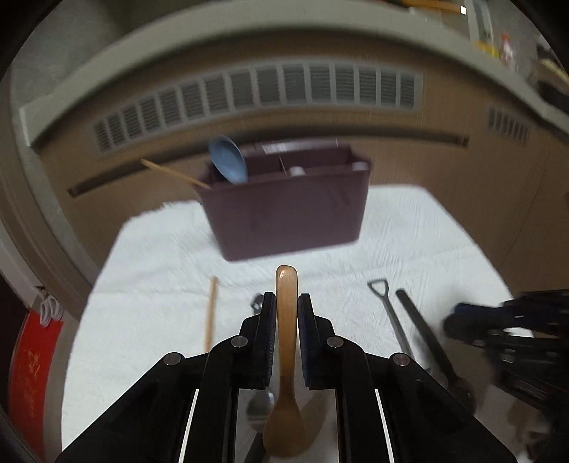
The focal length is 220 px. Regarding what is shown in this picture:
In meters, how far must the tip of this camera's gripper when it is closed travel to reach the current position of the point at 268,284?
0.12

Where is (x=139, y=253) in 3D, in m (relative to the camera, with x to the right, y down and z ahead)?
(-0.235, 0.021, 0.297)

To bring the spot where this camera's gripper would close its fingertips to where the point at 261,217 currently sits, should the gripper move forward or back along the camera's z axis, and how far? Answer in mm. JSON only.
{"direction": "forward", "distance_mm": 100}

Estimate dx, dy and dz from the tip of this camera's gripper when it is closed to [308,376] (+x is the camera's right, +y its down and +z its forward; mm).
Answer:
(9, 14, -63)

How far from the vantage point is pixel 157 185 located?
13.42 inches

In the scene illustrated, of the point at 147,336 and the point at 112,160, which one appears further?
the point at 112,160

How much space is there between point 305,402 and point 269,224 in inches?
7.09

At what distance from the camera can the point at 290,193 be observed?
0.705 feet

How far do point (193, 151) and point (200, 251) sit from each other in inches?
6.45

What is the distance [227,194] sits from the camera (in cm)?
20.6

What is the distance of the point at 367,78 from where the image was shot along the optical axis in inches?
9.77

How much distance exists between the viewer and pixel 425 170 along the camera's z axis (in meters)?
0.36

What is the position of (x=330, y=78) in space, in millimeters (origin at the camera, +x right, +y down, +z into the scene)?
(66, -236, 250)

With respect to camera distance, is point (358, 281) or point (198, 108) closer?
point (358, 281)

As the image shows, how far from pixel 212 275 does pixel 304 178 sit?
15.9cm

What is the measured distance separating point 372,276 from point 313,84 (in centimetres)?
27.4

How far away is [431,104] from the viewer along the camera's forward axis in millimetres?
267

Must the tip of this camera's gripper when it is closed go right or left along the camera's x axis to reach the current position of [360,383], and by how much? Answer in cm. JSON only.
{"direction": "right", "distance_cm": 2.4}

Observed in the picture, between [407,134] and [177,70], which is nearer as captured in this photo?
[177,70]

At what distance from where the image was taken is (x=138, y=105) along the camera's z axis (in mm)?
238

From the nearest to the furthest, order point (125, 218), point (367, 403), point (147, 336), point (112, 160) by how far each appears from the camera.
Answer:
1. point (367, 403)
2. point (147, 336)
3. point (112, 160)
4. point (125, 218)

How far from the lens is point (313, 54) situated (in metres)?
0.23

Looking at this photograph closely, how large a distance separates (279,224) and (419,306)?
0.18 m

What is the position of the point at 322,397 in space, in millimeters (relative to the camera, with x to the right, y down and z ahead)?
(30, 126, 142)

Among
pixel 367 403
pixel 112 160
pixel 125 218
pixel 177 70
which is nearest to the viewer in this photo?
pixel 367 403

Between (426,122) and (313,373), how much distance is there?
16.65 inches

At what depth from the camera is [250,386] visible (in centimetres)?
6.6
